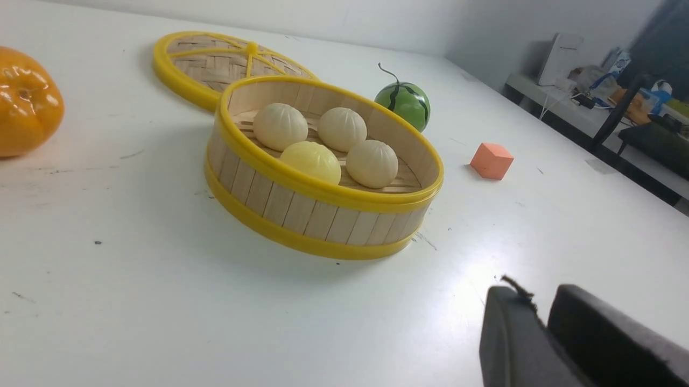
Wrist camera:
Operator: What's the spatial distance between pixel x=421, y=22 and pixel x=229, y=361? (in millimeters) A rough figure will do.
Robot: 944 mm
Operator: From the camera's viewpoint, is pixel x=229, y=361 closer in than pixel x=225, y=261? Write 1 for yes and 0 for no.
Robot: 1
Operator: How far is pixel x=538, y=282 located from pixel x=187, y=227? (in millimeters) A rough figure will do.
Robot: 338 mm
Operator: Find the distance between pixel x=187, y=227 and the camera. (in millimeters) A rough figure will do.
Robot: 374 mm
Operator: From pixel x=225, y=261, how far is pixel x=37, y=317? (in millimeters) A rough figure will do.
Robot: 121 mm
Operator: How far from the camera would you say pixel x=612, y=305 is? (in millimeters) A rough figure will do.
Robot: 500 mm
